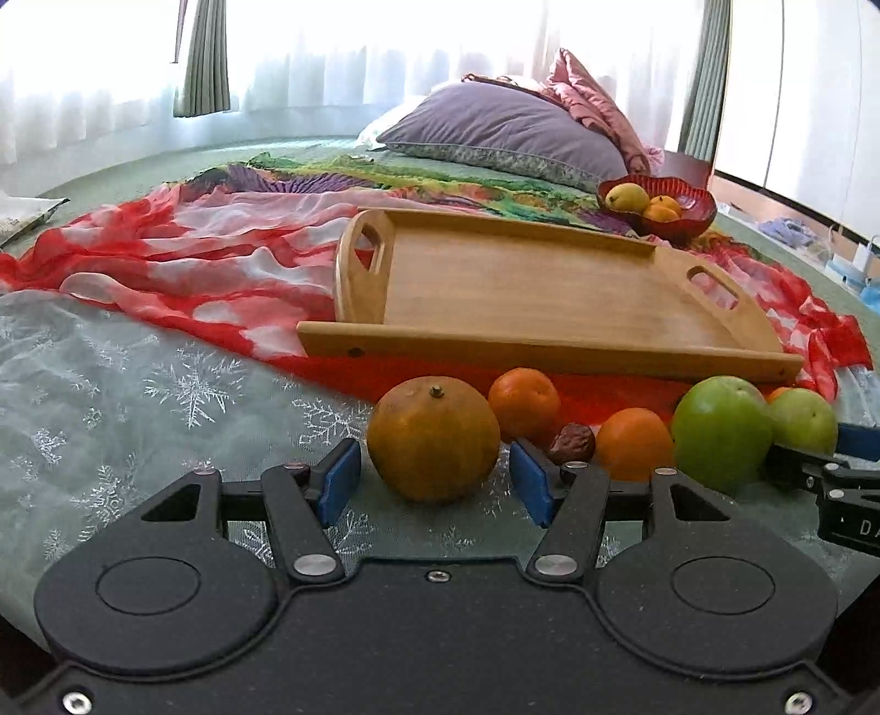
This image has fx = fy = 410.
Since the wrinkled brown date won't move, the large dull-orange citrus must go to the right in the image to meet it.
Which way the large dull-orange citrus moves to reach the snowflake-patterned sheer cloth at 138,396, left or right in the image: left.
